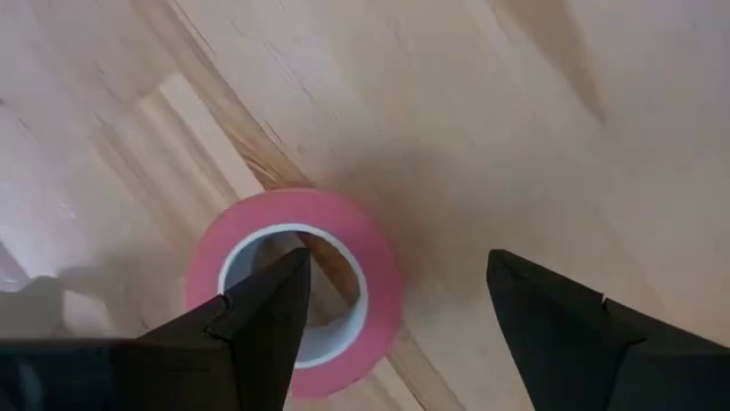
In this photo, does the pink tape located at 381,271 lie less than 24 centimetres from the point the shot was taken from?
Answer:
Yes
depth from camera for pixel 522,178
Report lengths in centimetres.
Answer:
About 12.6 centimetres
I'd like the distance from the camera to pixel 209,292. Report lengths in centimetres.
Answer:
About 10.5 centimetres
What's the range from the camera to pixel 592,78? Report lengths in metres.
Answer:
About 0.122 metres
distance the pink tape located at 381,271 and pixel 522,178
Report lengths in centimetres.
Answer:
About 6.1 centimetres
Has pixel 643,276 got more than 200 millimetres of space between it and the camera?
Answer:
No
